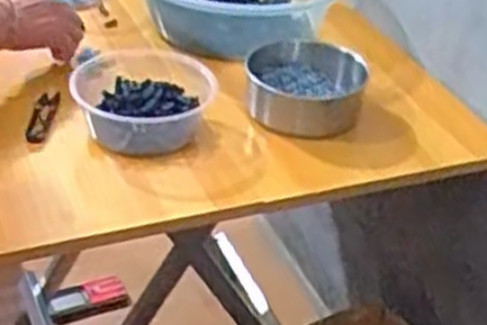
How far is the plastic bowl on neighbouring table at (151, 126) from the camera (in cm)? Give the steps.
Opposite edges: (68, 90), (218, 90)
True size ≈ 16.2 cm
Apparent size = 218 - 68 = 150 px
Focal length ≈ 900 px
Distance = focal length * true size / apparent size = 900 * 16.2 / 150 = 97.2 cm
